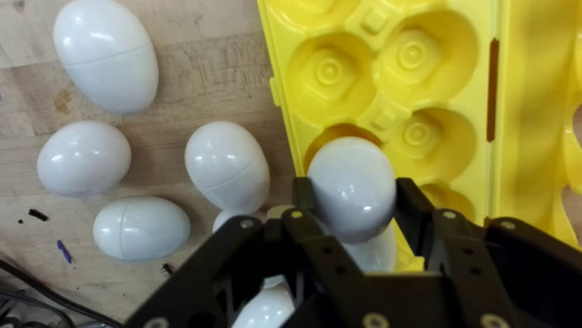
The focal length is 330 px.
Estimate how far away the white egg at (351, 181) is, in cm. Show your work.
Real span ≈ 5.1 cm
Opposite edges: (339, 138), (369, 239)
Span in the image = sqrt((369 - 339)^2 + (239 - 138)^2) = 105 px
Distance = focal length * real span / span in the image = 330 * 5.1 / 105 = 16.0 cm
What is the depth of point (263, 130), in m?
0.216
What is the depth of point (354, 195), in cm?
15.0
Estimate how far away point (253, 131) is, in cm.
21.7
